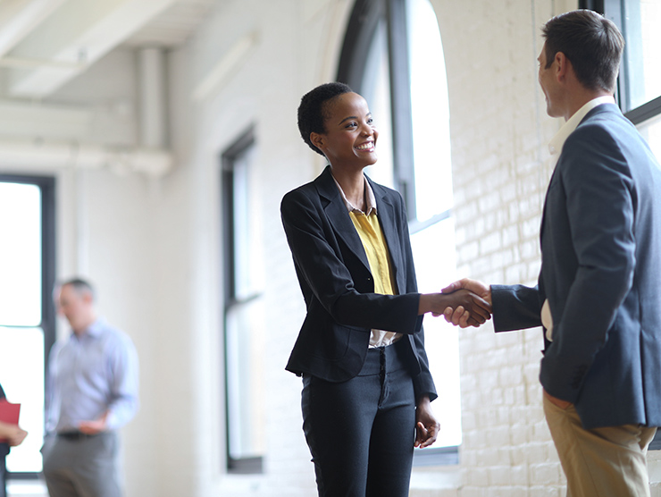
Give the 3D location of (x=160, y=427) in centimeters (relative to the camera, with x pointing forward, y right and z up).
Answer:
(780, -161, -170)

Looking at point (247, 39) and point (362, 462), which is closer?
point (362, 462)

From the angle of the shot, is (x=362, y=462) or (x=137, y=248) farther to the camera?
(x=137, y=248)

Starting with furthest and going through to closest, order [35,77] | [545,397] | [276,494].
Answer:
1. [35,77]
2. [276,494]
3. [545,397]

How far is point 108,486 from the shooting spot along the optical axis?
194 inches

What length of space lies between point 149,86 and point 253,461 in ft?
12.6

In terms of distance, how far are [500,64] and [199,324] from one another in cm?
450

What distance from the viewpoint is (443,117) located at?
14.4 feet

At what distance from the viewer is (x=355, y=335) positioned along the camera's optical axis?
2.08m

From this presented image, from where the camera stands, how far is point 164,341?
7891 mm

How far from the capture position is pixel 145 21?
20.5 feet

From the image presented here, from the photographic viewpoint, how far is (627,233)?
162 centimetres

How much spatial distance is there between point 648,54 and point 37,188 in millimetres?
6355

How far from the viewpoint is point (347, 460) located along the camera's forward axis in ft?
6.57

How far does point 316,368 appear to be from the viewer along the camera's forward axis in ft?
6.68

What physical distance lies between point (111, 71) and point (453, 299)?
678cm

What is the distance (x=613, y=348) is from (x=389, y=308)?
58 cm

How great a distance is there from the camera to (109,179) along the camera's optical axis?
807 cm

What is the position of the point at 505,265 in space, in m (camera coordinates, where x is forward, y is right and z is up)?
(3.42, 0.73, -0.07)

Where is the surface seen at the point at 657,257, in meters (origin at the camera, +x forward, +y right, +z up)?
(1.72, 0.69, -0.02)

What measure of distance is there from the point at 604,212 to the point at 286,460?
4215 mm

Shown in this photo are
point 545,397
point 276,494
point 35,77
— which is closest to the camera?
point 545,397

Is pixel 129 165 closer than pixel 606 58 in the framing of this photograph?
No
